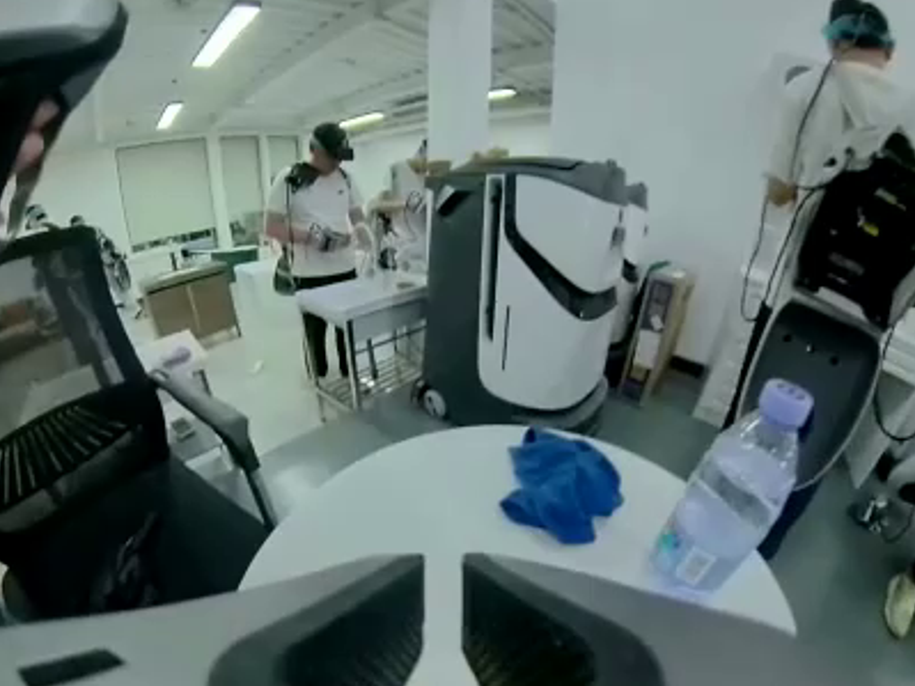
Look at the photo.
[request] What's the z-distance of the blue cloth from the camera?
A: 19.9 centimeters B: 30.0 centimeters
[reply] B
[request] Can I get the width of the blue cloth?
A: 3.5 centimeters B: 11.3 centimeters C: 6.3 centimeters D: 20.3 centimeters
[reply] B
